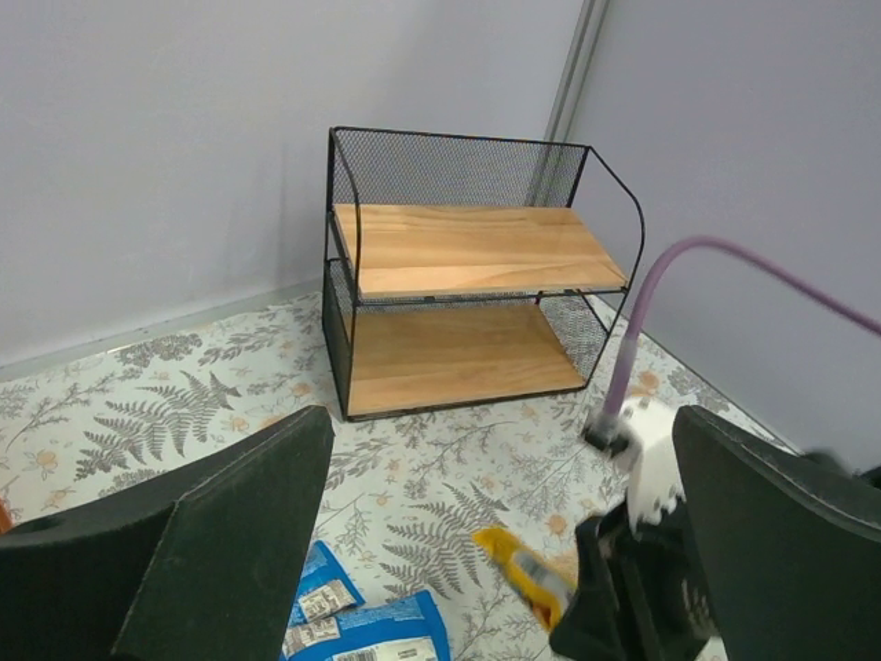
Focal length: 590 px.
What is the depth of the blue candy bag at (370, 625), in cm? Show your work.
Physical size ~ 11.3 cm
Endpoints: (299, 625), (443, 625)
Size in the image = 443 - 299 = 144 px
Depth = focal length * physical size / size in the image = 590 * 11.3 / 144 = 46.3 cm
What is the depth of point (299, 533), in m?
0.12
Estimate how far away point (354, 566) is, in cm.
50.6
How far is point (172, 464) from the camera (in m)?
0.54
